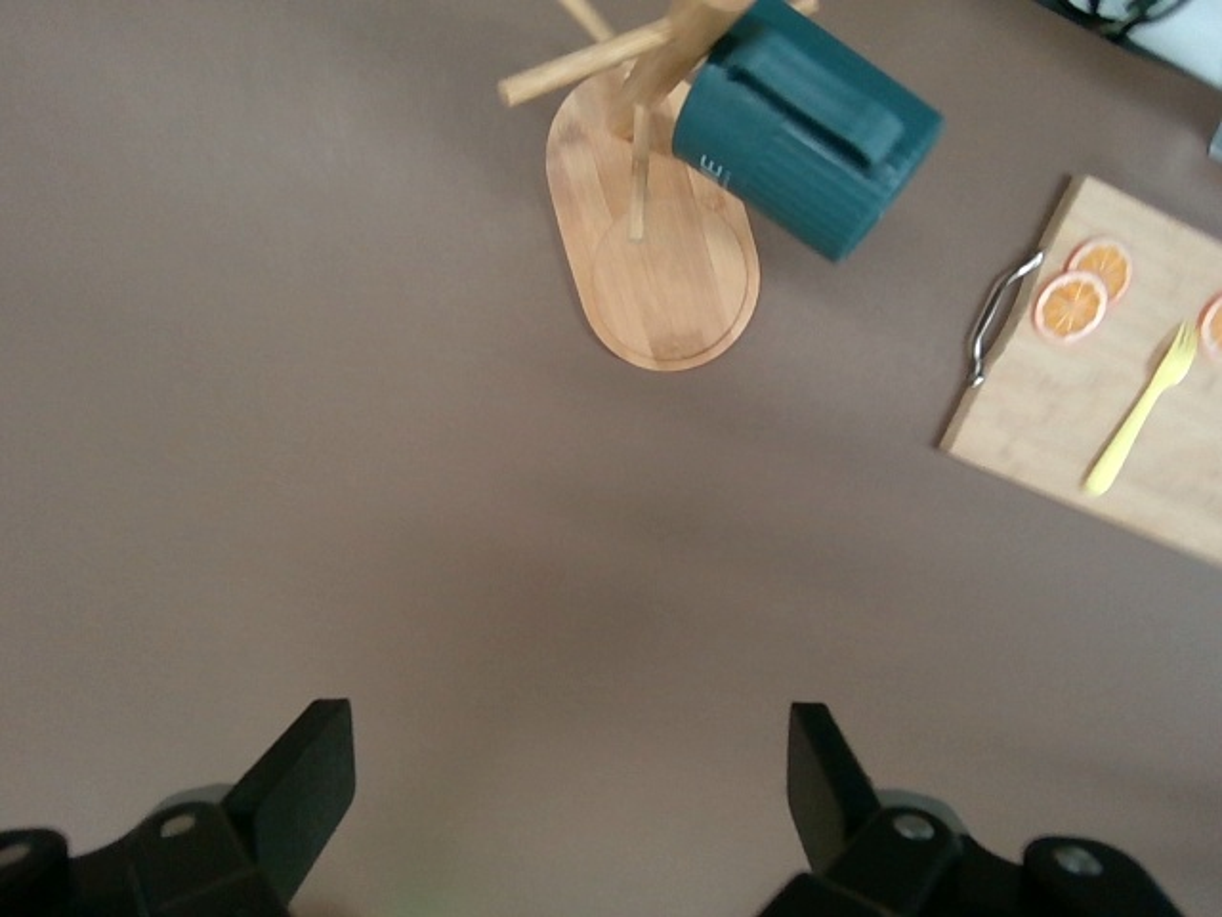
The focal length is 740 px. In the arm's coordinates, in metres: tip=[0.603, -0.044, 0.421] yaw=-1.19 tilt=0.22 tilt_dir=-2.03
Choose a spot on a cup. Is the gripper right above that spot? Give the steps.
Cup: pixel (812, 125)
Spot straight below the gripper: (522, 413)
Gap right in the picture: about 0.127 m
Gap up in the picture: about 0.163 m
Picture right, in the arm's axes = (cos(yaw), sin(yaw)) = (cos(-1.19), sin(-1.19)) = (0.372, -0.928)
Picture up, in the arm's axes = (-sin(yaw), cos(yaw)) = (0.928, 0.372)
Move = gap right * picture right + gap up * picture up = 0.127 * (0.372, -0.928) + 0.163 * (0.928, 0.372) = (0.199, -0.057) m
Goal = tip + move = (0.603, -0.044) + (0.199, -0.057) = (0.802, -0.101) m
Length of the move = sqrt(0.199^2 + (-0.057)^2) = 0.207 m
Lined up (within 0.02 m)? 0.207 >= 0.02, so no
